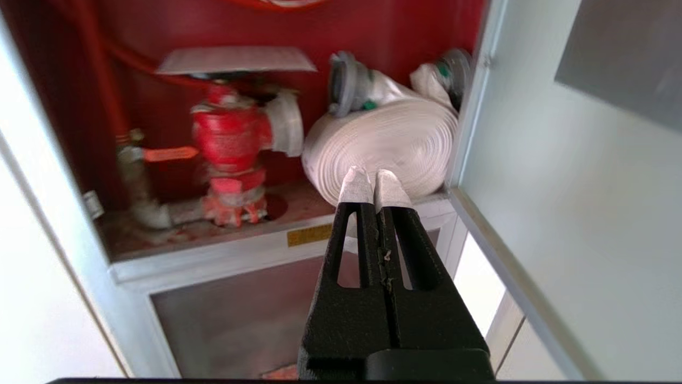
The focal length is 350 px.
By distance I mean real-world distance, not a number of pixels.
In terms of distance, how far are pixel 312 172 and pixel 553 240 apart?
0.387 meters

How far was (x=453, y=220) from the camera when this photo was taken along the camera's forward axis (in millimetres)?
739

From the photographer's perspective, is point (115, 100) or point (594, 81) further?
point (115, 100)

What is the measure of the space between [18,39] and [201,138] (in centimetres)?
22.1

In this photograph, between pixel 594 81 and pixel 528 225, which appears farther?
pixel 528 225

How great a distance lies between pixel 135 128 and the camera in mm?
587

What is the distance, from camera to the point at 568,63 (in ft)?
1.353

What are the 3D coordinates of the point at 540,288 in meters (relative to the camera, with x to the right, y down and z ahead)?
(0.278, 0.134, 0.492)

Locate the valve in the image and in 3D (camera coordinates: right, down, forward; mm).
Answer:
[232, 139], at (-164, -80, 528)

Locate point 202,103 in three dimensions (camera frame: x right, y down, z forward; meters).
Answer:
(-0.210, -0.135, 0.533)

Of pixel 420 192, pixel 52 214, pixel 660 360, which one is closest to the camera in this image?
pixel 660 360

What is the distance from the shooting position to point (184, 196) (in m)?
0.654

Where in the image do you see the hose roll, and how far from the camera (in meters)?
[383, 144], 0.636 meters

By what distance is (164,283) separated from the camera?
1.883 ft

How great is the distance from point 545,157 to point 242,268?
1.637ft

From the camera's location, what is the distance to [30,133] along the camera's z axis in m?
0.399

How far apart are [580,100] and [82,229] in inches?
25.71

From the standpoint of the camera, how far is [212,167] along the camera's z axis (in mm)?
571

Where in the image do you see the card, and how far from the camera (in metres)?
(235, 59), 0.489 metres

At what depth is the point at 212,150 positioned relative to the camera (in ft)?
1.760
